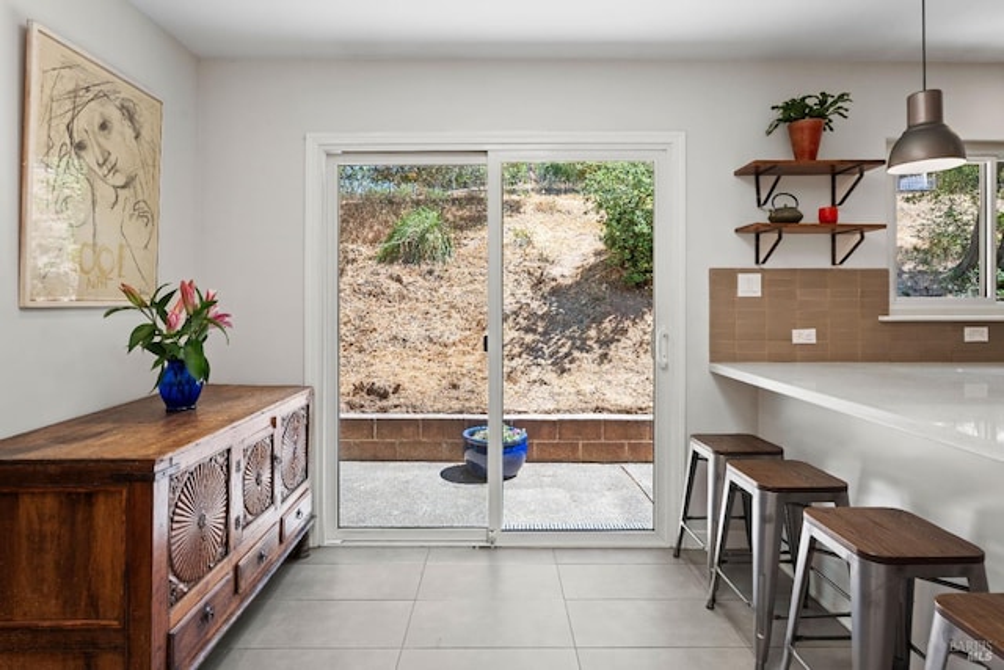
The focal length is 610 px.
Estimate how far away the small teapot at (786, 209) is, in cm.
294.5
